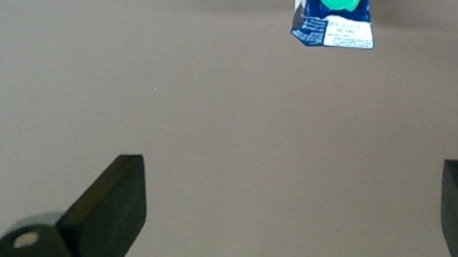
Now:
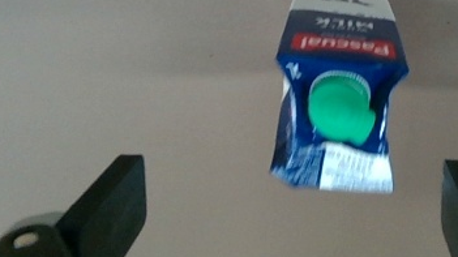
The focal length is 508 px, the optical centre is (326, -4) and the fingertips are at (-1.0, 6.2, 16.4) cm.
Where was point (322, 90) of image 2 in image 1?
out of view
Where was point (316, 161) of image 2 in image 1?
[322, 27]
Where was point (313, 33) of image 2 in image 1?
out of view
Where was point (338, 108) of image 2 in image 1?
out of view
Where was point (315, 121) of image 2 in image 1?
out of view
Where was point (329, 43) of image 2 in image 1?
out of view
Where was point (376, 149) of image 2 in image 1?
[362, 18]
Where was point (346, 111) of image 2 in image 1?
out of view
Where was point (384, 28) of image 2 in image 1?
out of view
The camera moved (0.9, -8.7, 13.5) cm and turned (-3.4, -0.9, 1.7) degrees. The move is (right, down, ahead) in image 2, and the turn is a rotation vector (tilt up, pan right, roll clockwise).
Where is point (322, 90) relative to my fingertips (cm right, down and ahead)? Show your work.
In image 1: out of view, so can't triangulate
Depth ≈ 25.9 cm
Right of the camera = (x − centre x) × depth ÷ focal length = (322 − 326) × 25.9 ÷ 508 = -0.2 cm
Down from the camera = (y − centre y) × depth ÷ focal length = (90 − (-4)) × 25.9 ÷ 508 = 4.8 cm
From the fingertips = (right, down, depth) − fingertips = (-0.2, 4.8, 25.9) − (-1.0, 6.2, 16.4) = (0.8, -1.4, 9.5) cm
Would the fingertips close on that exact spot? no
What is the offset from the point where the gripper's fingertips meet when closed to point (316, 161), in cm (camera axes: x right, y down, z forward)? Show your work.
In image 1: (322, 27)
Lens distortion: small
With the camera's turn undone = (322, 27) rotated by (3.4, 0.9, -1.7) degrees = (330, -3)
Parallax in y = -3 − 161 = -164 px
Pixels from centre = -3 − (-4) = 1 px
Depth = (focal length × move down − pixels from centre × move ahead) ÷ parallax = (508 × (-8.7) − 1 × 13.5) ÷ (-164) = (-4419.6 − 13.5) ÷ (-164) = -4433.1 ÷ (-164) = 27.0 cm
Right of the camera = (x − centre x) × depth ÷ focal length = (316 − 326) × 27.0 ÷ 508 = -0.5 cm
Down from the camera = (y − centre y) × depth ÷ focal length = (161 − (-4)) × 27.0 ÷ 508 = 8.8 cm
From the fingertips = (right, down, depth) − fingertips = (-0.5, 8.8, 27.0) − (-1.0, 6.2, 16.4) = (0.5, 2.6, 10.6) cm
Would the fingertips close on that exact spot? no
